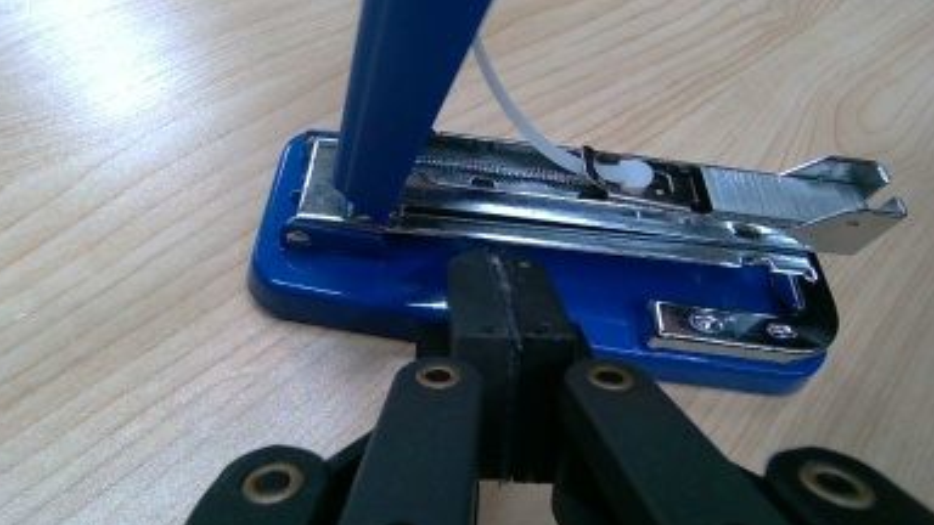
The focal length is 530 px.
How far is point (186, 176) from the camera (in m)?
0.131
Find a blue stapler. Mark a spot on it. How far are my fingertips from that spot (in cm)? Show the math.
Where the fingertips would meet: at (483, 322), depth: about 11.4 cm
Blue stapler: at (679, 258), depth: about 11.1 cm
Forward = object depth - fingertip depth = 11.1 - 11.4 = -0.3 cm
Right of the fingertips: about 4.2 cm
Down from the fingertips: about -1.3 cm
Straight-line distance = sqrt(forward^2 + right^2 + down^2) = sqrt((-0.3)^2 + 4.2^2 + (-1.3)^2) = 4.4 cm
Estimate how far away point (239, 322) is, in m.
0.112
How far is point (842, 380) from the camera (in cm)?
13.0
